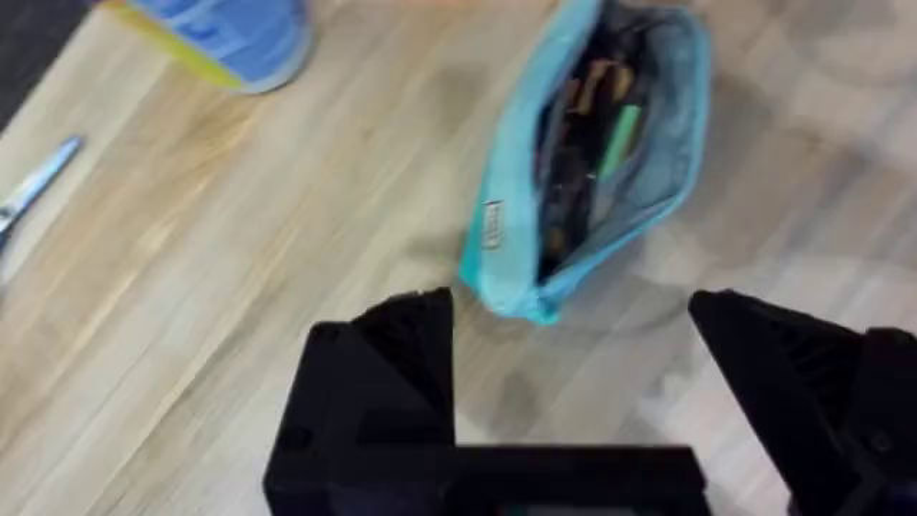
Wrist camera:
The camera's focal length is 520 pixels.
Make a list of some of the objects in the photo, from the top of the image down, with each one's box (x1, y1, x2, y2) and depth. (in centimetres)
light blue pencil case: [460, 0, 711, 324]; 34.3 cm
blue and yellow container: [102, 0, 312, 93]; 35.2 cm
green pen: [599, 103, 643, 182]; 35.3 cm
scissors: [0, 136, 83, 255]; 43.7 cm

